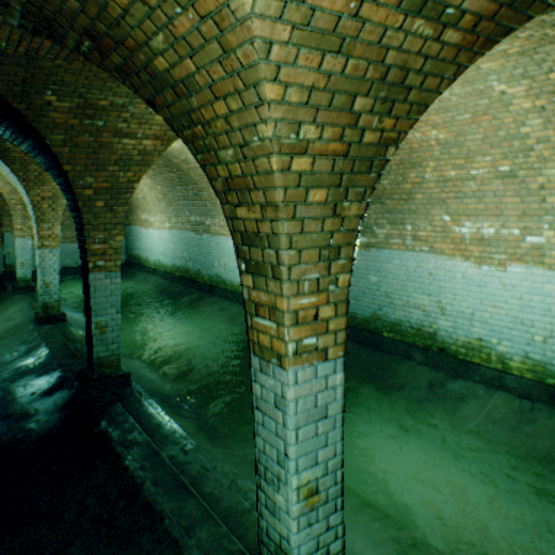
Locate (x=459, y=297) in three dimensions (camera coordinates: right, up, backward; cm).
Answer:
(291, -27, -763)

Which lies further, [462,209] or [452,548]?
[462,209]

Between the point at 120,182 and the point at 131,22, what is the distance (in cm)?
461

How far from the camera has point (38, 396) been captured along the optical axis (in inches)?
306

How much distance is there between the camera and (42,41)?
4.06 meters

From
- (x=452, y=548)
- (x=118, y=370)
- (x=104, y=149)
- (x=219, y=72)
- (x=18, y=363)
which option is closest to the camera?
(x=219, y=72)

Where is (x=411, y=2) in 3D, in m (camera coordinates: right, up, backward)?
(0.66, 1.36, -2.15)

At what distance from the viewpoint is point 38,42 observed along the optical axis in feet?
13.4

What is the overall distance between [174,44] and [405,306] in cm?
705

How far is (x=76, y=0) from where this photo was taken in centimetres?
249

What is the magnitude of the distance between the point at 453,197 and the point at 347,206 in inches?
199

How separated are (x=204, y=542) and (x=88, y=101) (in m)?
4.87

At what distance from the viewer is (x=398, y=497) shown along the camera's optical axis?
18.3 feet

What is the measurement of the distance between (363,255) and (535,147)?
3.91 meters

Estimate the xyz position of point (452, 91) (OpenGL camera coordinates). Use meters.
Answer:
(2.24, 2.41, -5.75)

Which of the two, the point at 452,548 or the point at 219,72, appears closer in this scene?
the point at 219,72

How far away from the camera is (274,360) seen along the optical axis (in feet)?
9.92

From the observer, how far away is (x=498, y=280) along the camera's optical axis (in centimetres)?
703

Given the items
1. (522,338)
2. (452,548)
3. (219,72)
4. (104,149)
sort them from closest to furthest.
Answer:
(219,72), (452,548), (104,149), (522,338)

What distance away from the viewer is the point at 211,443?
20.1ft

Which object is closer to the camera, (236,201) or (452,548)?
(236,201)

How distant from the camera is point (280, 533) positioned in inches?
127

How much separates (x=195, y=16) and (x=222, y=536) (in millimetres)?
4056
